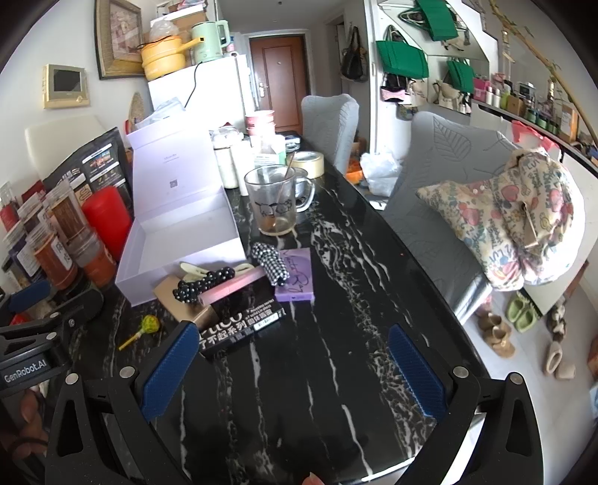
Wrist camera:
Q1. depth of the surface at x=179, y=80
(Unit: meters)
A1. Estimated at 0.767 meters.

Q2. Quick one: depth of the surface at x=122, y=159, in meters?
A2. Maybe 0.414 meters.

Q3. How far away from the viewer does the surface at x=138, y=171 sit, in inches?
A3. Roughly 18.1 inches from the viewpoint.

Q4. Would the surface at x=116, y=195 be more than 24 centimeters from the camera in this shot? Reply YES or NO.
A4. YES

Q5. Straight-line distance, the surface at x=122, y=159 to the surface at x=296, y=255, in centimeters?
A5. Close to 48.9 centimeters.

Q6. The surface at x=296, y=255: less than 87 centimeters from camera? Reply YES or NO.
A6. YES

